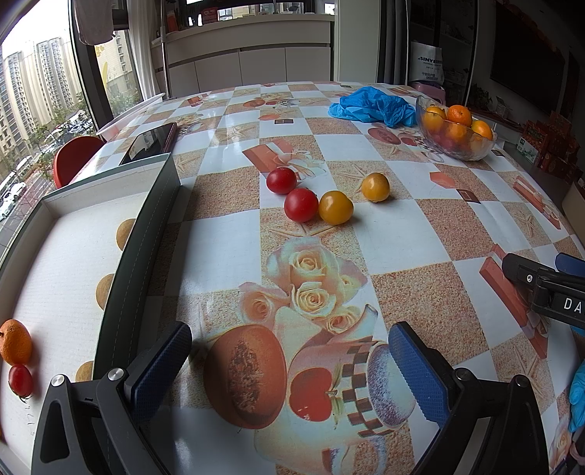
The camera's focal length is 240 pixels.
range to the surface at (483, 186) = 20.9 centimetres
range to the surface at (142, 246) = 13.0 centimetres
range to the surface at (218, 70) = 120.6 centimetres
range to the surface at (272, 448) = 7.4 centimetres
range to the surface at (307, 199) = 15.6 centimetres
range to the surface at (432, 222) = 16.5 centimetres
